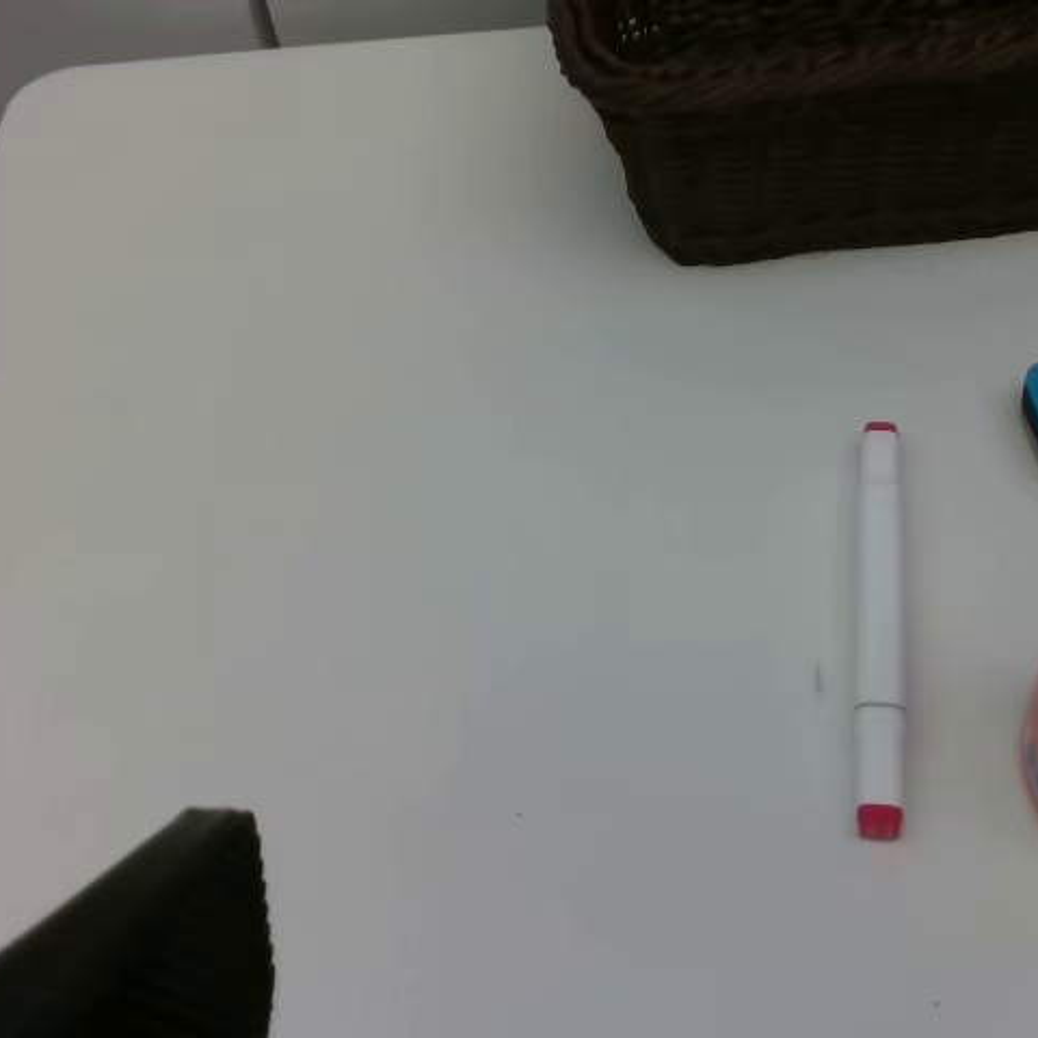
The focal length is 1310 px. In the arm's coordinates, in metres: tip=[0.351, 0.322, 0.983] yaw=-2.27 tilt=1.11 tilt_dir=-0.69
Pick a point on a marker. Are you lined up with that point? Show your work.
Marker: at (881, 719)
Spot straight below the gripper: below the image
Gap right in the image ≈ 0.063 m
Gap up in the image ≈ 0.151 m
Image right, in the arm's axes = (cos(yaw), sin(yaw)) = (cos(-2.27), sin(-2.27)) = (-0.644, -0.765)
Image up, in the arm's axes = (-sin(yaw), cos(yaw)) = (0.765, -0.644)
Move = gap right × image right + gap up × image up = 0.063 × (-0.644, -0.765) + 0.151 × (0.765, -0.644) = (0.075, -0.145) m
Goal = tip + move = (0.351, 0.322) + (0.075, -0.145) = (0.426, 0.177) m
Length of the move = √(0.075² + (-0.145)²) = 0.163 m
Lined up (within 0.02 m)? 0.163 ≥ 0.02, so no
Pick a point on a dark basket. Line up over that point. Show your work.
Dark basket: at (781, 128)
Spot straight below the gripper: below the image
Gap right in the image ≈ 0.045 m
Gap up in the image ≈ 0.345 m
Image right, in the arm's axes = (cos(yaw), sin(yaw)) = (cos(-2.27), sin(-2.27)) = (-0.644, -0.765)
Image up, in the arm's axes = (-sin(yaw), cos(yaw)) = (0.765, -0.644)
Move = gap right × image right + gap up × image up = 0.045 × (-0.644, -0.765) + 0.345 × (0.765, -0.644) = (0.235, -0.257) m
Goal = tip + move = (0.351, 0.322) + (0.235, -0.257) = (0.586, 0.065) m
Length of the move = √(0.235² + (-0.257)²) = 0.348 m
Lined up already (within 0.02 m)? 0.348 ≥ 0.02, so no
